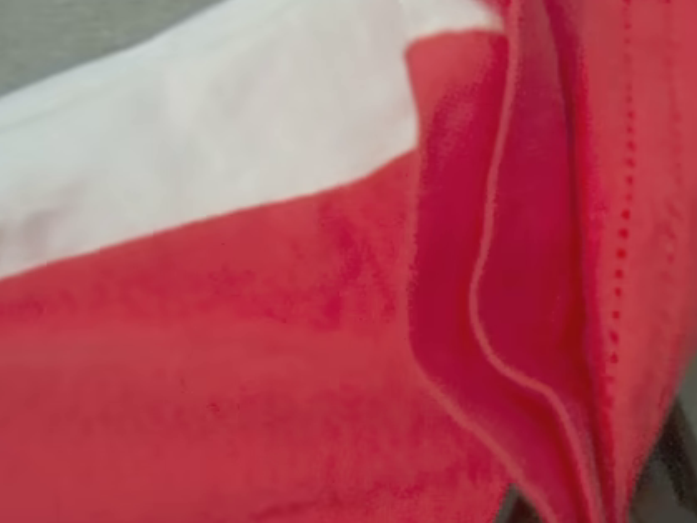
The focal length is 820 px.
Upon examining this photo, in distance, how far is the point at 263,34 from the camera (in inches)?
5.77

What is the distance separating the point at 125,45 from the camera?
170 mm

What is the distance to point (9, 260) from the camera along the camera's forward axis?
15.7 centimetres

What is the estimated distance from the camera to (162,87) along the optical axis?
0.509ft
